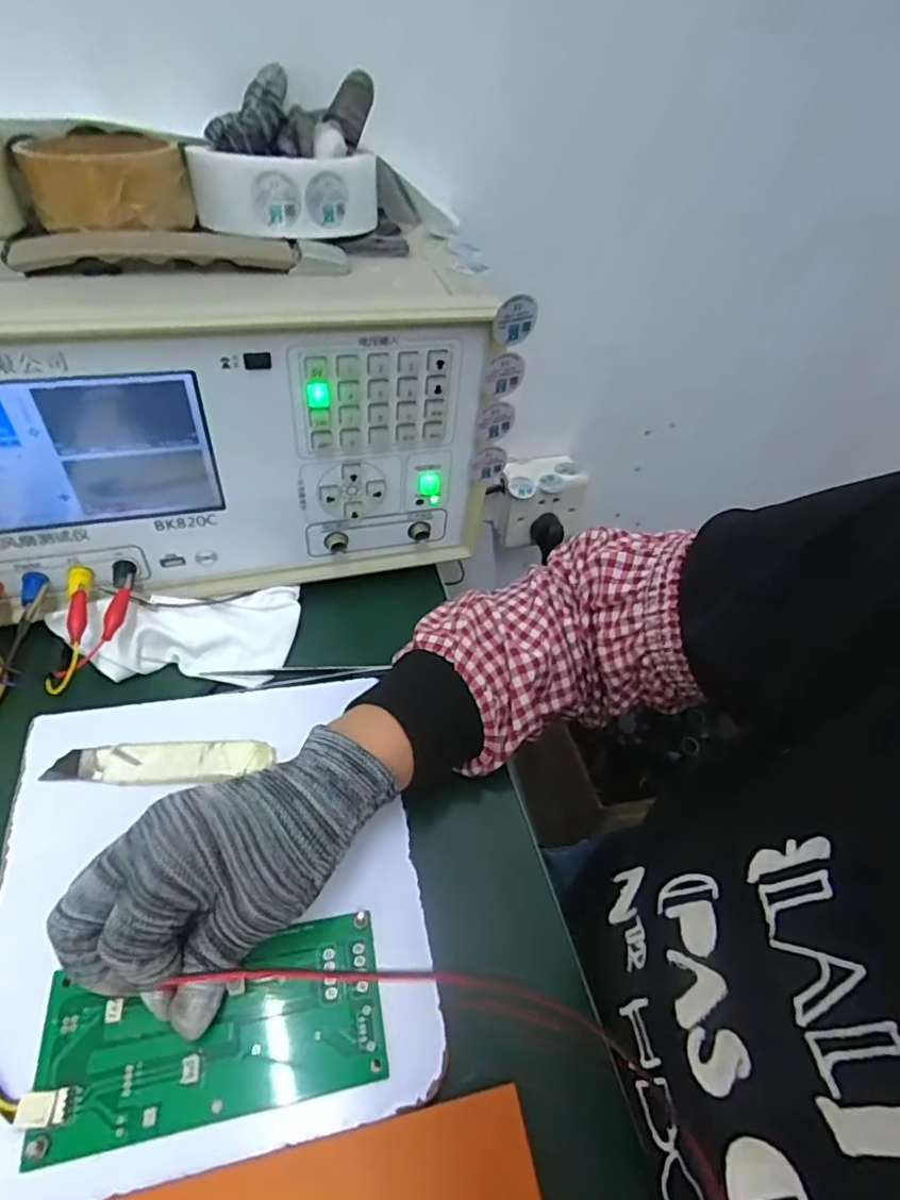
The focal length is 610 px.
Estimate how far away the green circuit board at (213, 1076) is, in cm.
25.7
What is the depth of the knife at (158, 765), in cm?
33.0
